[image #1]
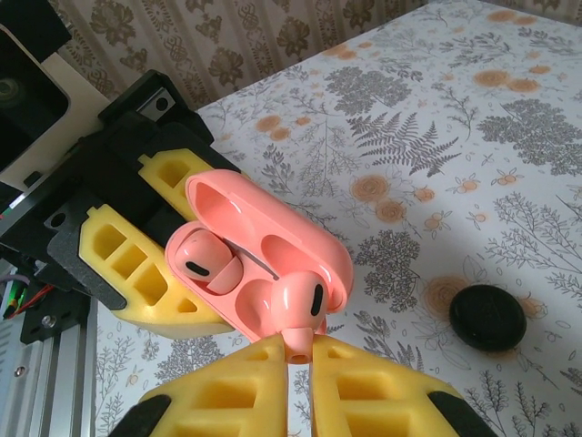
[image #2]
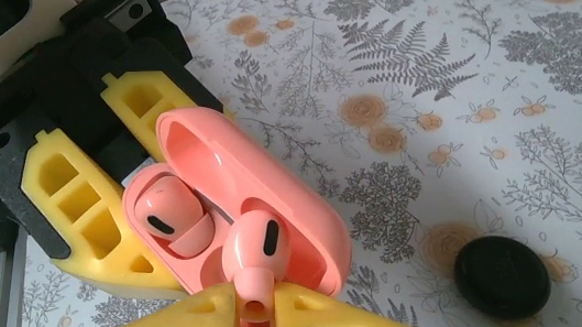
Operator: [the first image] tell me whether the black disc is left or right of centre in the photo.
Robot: right
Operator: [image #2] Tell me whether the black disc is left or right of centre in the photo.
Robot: right
